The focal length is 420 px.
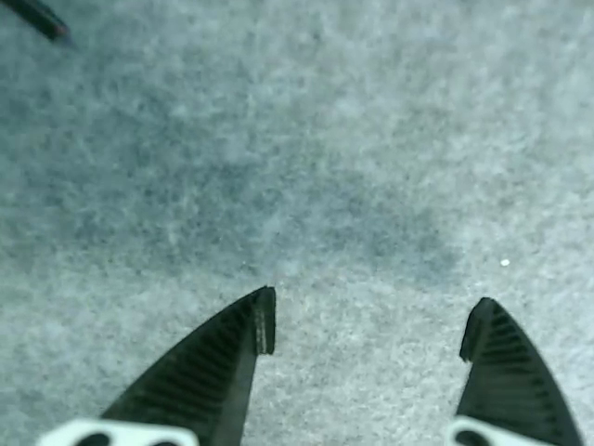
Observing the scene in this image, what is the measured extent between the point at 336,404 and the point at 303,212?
0.232ft

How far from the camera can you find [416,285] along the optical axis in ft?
0.416

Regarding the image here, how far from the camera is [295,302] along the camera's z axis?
12.9cm

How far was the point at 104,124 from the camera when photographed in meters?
0.111

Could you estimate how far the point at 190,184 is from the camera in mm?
116

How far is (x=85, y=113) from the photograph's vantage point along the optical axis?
0.110m

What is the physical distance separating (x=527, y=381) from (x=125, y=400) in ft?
0.261

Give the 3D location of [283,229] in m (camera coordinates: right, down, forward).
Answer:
(-0.007, 0.002, 0.120)

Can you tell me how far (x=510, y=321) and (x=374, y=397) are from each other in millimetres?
58

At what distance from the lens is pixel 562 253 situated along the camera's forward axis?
0.400 feet

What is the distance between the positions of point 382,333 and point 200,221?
0.066 metres

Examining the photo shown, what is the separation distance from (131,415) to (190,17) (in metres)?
0.088

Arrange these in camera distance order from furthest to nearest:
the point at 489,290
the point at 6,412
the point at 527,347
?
the point at 6,412 → the point at 489,290 → the point at 527,347

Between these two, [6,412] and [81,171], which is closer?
[81,171]

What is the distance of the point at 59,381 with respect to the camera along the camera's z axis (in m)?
0.142

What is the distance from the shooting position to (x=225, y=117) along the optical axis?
0.109 meters

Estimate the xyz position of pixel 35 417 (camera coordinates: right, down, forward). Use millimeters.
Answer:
(-97, 69, 148)

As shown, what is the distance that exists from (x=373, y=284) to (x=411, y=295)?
12 mm

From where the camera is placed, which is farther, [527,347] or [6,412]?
[6,412]

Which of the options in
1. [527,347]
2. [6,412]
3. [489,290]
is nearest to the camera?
[527,347]

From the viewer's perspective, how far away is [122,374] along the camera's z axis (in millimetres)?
141

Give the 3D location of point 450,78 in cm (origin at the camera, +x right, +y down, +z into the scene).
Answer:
(3.6, -3.6, 10.5)

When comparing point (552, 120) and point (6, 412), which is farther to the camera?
point (6, 412)
